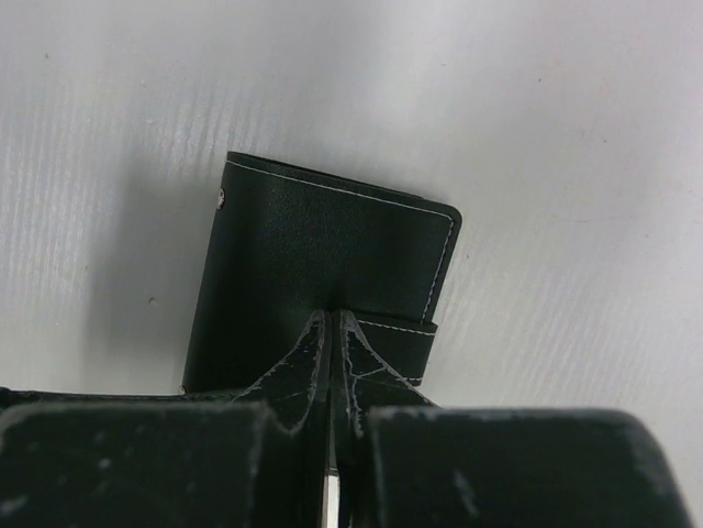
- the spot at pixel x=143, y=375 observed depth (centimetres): 18.0
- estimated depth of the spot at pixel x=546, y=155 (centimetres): 16.3
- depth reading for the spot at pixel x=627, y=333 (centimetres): 17.5
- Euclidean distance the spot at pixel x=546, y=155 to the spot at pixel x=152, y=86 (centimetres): 13.7
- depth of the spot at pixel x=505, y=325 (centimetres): 17.5
